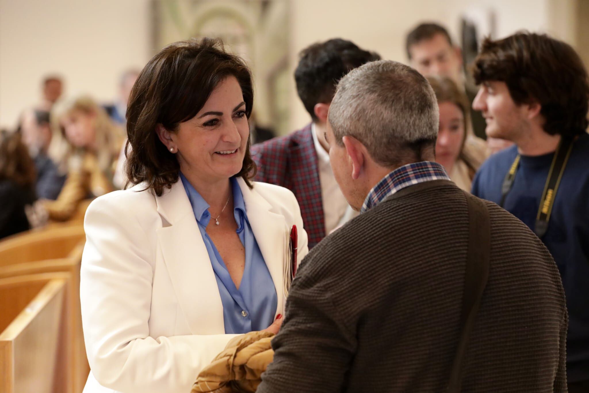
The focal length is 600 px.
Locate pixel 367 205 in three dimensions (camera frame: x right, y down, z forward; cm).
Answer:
(18, 2, 145)

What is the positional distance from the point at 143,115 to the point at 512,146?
5.89 feet

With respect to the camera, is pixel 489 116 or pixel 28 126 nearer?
pixel 489 116

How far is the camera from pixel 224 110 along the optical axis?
196 cm

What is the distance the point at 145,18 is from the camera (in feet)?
31.9

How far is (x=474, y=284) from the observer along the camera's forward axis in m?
1.29

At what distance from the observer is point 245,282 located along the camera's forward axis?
6.38 feet

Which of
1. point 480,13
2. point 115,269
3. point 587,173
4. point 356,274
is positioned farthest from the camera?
point 480,13

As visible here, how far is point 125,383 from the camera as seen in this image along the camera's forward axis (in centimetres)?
169

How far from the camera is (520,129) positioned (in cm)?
261

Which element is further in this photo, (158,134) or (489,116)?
(489,116)

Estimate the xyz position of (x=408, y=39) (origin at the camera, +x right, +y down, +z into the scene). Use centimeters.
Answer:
(89, -122, 464)

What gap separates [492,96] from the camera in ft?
8.84

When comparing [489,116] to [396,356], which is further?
[489,116]

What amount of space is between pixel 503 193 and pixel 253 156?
113 cm

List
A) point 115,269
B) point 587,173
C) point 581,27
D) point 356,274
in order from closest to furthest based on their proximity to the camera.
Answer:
point 356,274
point 115,269
point 587,173
point 581,27

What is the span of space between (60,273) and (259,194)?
1469 mm

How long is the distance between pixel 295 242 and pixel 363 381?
2.80 ft

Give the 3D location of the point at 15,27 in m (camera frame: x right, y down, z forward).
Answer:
(-4.49, -2.72, 9.59)

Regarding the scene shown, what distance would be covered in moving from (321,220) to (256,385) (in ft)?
4.08

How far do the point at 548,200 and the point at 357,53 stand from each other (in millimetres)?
1051

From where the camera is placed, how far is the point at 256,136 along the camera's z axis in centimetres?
836

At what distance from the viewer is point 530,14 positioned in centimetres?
722
